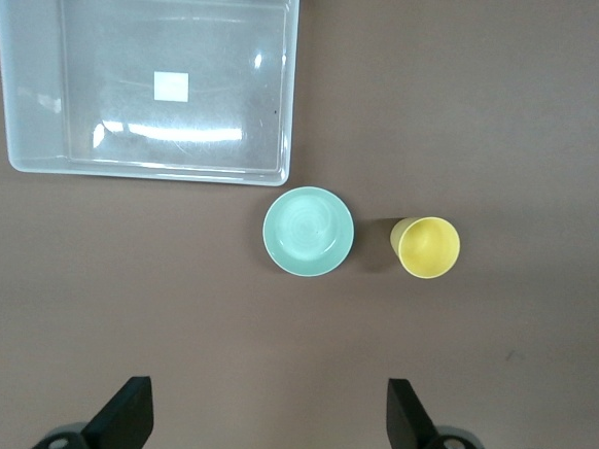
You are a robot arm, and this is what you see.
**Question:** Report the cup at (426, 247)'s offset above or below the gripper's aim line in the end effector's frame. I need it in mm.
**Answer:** up: 34

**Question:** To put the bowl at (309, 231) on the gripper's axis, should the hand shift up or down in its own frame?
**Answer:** up

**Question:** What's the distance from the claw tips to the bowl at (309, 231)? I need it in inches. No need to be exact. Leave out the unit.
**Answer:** 16

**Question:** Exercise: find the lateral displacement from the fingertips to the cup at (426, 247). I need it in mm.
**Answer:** right: 190

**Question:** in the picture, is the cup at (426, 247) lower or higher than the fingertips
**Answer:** higher

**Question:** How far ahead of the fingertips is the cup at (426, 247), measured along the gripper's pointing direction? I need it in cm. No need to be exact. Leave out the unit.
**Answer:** 38

